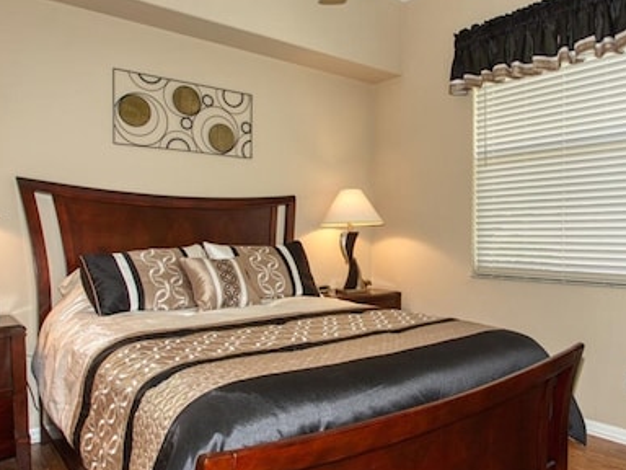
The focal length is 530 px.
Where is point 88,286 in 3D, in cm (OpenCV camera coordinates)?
(-113, 27, 283)

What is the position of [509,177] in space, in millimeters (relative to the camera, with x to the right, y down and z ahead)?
(1330, -391, 3442)

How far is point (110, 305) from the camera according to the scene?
2.74 m

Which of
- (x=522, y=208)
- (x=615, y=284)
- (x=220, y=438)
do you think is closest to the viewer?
(x=220, y=438)

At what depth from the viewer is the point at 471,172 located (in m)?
3.68

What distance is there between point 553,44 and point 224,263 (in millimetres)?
2321

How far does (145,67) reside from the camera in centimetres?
348

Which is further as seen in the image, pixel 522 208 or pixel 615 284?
pixel 522 208

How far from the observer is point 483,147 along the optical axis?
360 cm

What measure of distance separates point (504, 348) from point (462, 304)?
5.73 feet

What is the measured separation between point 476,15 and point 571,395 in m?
2.67

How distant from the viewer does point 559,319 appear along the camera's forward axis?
3.11 metres

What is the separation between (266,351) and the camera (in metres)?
1.91

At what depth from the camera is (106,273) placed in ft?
9.27

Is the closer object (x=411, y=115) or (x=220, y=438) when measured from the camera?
(x=220, y=438)

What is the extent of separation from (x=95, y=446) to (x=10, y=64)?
222 centimetres

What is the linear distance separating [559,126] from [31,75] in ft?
10.1

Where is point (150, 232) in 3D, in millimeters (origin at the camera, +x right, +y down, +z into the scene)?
(-988, -10, 3416)

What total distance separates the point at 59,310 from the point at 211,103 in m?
1.64

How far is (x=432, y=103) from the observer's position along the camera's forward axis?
3980mm

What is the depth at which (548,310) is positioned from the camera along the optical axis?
3175 millimetres

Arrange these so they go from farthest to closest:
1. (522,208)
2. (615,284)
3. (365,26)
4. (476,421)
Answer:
(365,26)
(522,208)
(615,284)
(476,421)

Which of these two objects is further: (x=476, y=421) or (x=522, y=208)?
(x=522, y=208)
